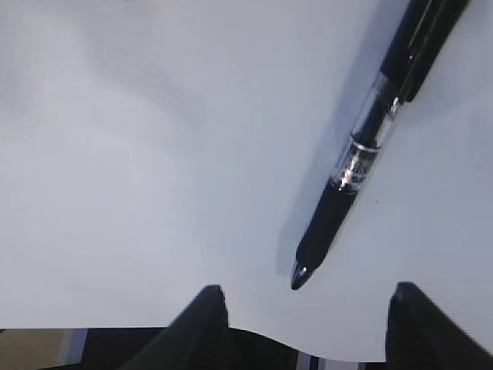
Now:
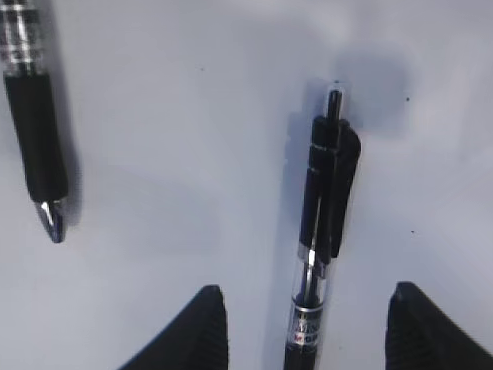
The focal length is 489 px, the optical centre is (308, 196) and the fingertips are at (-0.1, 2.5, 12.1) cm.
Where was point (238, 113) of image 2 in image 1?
out of view
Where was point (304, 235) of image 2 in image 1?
[388, 64]
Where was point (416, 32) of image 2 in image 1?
out of view
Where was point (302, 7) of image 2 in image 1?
out of view
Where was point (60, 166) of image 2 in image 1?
out of view
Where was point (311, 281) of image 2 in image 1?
[377, 119]
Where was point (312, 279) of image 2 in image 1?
[379, 117]
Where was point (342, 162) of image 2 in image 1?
out of view
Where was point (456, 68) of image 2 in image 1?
out of view
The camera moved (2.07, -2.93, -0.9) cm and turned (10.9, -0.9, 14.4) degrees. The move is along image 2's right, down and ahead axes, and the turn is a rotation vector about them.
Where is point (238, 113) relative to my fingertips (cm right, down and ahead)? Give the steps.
Match in image 1: out of view, so can't triangulate
Estimated depth ≈ 15.6 cm
Right of the camera = (x - centre x) × depth / focal length = (238 - 308) × 15.6 / 489 = -2.2 cm
Down from the camera = (y - centre y) × depth / focal length = (113 - 196) × 15.6 / 489 = -2.6 cm
From the fingertips = (right, down, depth) - fingertips = (-2.2, -2.6, 15.6) - (-0.1, 2.5, 12.1) = (-2.1, -5.1, 3.5) cm
Is that point where the fingertips would close? no
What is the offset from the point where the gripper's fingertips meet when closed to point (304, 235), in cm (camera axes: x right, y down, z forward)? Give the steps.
Match in image 1: (388, 64)
Lens distortion: small
Corrected for the turn = (388, 64) rotated by (-10.9, 0.9, -14.4) degrees = (370, 143)
Shift in y = 143 - 235 = -92 px
Pixels from centre = 143 - 196 = -53 px
Depth = (focal length × move down - pixels from centre × move ahead) / shift = (489 × (-2.93) - (-53) × (-0.9)) / (-92) = (-1432.77 - 47.7) / (-92) = -1480.47 / (-92) = 16.1 cm
Right of the camera = (x - centre x) × depth / focal length = (304 - 308) × 16.1 / 489 = -0.1 cm
Down from the camera = (y - centre y) × depth / focal length = (235 - 196) × 16.1 / 489 = 1.3 cm
From the fingertips = (right, down, depth) - fingertips = (-0.1, 1.3, 16.1) - (-0.1, 2.5, 12.1) = (0.0, -1.2, 4.0) cm
Is that point where the fingertips would close? no
